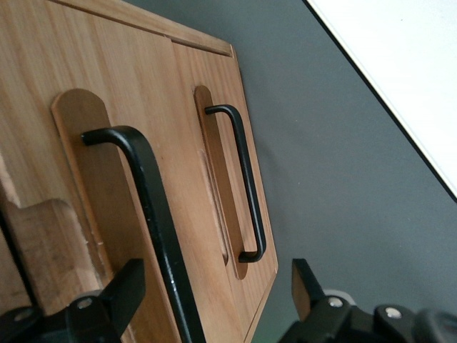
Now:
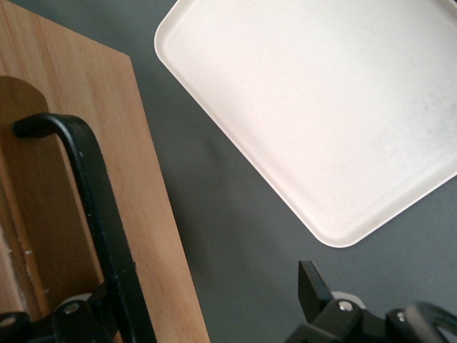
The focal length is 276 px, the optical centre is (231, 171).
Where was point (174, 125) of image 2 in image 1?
[302, 70]
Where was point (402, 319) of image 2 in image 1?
on the gripper
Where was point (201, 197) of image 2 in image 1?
[323, 154]
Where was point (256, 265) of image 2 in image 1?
[376, 229]
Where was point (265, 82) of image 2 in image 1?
[437, 20]
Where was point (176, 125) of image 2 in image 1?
[305, 70]
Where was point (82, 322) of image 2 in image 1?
on the gripper
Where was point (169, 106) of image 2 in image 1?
[299, 48]
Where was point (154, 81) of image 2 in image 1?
[284, 15]
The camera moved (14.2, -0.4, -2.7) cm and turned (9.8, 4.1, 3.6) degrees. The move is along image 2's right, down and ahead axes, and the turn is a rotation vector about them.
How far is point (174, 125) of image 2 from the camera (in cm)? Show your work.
Match in image 1: (302, 70)
Lens distortion: small
With the camera's turn undone = (302, 70) rotated by (-9.8, -4.1, -3.6) degrees = (274, 119)
Disparity in x = 274 - 174 = 100 px
Pixels from centre = 274 - 231 = 43 px
Depth = (focal length * move right - pixels from centre * move ahead) / disparity = (276 * 14.2 - 43 * (-2.7)) / 100 = (3919.2 - (-116.1)) / 100 = 4035.3 / 100 = 40.4 cm
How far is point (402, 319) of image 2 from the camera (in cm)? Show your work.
Match in image 1: it moves with the camera, so can't triangulate
Estimated depth: about 8.7 cm
